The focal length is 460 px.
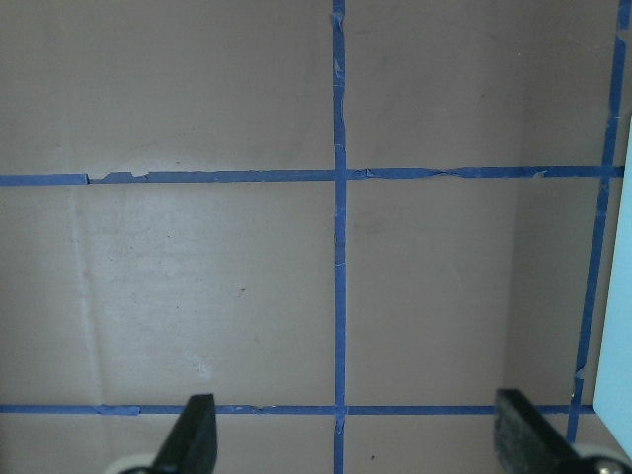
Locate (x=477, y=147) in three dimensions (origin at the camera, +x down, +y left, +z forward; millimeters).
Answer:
(-79, -141, 407)

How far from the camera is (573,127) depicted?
400mm

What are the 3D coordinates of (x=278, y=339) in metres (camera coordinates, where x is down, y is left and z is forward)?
(0.101, 0.039, 0.454)

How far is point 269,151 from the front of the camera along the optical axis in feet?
1.353

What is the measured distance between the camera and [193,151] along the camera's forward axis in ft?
1.359

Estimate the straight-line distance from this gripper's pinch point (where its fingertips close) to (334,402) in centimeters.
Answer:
32.8

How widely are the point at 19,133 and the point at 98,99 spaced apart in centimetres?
8.2

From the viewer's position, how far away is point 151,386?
470 millimetres

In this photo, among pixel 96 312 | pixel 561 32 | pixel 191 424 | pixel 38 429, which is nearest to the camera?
pixel 191 424

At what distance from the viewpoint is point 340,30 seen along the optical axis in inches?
15.25

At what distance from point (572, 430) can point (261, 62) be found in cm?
47.1

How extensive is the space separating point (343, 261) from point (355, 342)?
8.4cm

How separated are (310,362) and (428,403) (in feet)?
0.416

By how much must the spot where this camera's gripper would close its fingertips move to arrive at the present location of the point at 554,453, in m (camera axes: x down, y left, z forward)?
(-0.006, -0.045, -0.050)

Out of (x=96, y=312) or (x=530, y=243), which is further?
(x=96, y=312)

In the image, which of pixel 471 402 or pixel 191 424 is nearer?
pixel 191 424

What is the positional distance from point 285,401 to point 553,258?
0.296 meters

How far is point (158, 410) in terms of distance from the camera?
476 millimetres

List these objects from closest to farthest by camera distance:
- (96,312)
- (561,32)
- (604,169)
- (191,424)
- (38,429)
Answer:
(191,424), (561,32), (604,169), (96,312), (38,429)

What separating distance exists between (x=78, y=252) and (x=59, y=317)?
0.072 m

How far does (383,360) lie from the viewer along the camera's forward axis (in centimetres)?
45.6

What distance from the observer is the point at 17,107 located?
0.409 m

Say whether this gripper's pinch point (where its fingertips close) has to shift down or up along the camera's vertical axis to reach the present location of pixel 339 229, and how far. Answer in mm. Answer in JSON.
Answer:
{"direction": "up", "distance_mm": 65}

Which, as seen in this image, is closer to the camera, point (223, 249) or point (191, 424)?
point (191, 424)

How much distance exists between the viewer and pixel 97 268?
17.40 inches

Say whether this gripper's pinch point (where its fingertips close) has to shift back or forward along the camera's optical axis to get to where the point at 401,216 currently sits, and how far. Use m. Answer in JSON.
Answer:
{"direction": "forward", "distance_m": 0.263}

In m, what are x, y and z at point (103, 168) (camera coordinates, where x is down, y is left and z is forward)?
(-0.063, 0.196, 0.420)
